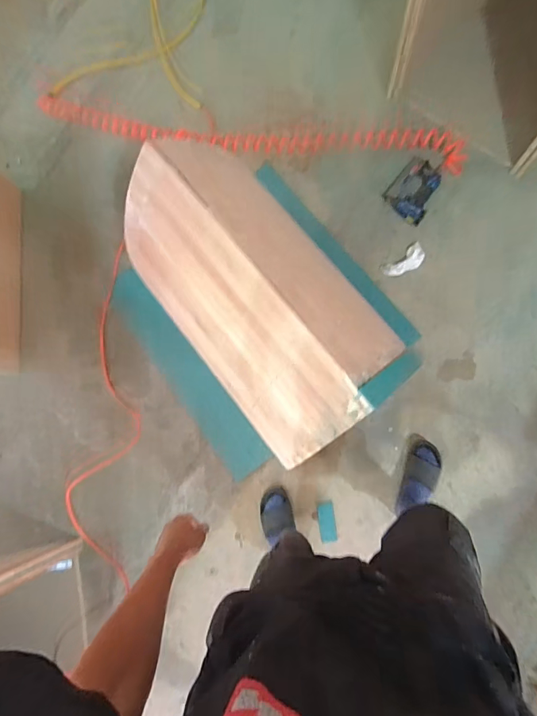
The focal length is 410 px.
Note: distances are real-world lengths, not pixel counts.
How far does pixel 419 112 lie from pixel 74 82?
1.382m

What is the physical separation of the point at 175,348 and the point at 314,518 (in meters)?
0.768

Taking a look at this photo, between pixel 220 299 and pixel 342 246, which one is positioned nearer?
pixel 220 299

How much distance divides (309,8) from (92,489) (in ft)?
6.531

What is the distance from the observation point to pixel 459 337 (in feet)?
4.624

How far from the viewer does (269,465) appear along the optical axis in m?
1.391

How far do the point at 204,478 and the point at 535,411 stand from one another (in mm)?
1128

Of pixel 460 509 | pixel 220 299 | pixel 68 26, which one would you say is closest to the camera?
pixel 220 299

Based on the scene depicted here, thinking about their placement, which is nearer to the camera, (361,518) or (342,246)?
(361,518)

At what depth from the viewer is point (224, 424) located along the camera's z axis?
4.701 feet

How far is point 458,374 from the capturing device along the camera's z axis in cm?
138.4

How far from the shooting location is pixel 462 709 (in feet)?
1.035

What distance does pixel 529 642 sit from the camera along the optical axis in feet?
3.911

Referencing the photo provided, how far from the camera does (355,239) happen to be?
157.1cm

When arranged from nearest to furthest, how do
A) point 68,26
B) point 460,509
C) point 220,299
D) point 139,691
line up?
point 139,691
point 220,299
point 460,509
point 68,26

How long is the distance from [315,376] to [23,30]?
6.567 ft

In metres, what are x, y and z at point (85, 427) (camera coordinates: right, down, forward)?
(-0.642, 0.245, 1.440)

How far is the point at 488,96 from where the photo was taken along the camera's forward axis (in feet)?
4.829

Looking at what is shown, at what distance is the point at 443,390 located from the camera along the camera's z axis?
54.33 inches

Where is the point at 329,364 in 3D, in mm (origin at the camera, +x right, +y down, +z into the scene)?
(130, 14, 868)

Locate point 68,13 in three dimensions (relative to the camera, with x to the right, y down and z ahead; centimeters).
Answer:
(-84.4, -145.5, 172.4)

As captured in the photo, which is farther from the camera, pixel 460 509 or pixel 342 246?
pixel 342 246

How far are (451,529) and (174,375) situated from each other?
1.051 meters
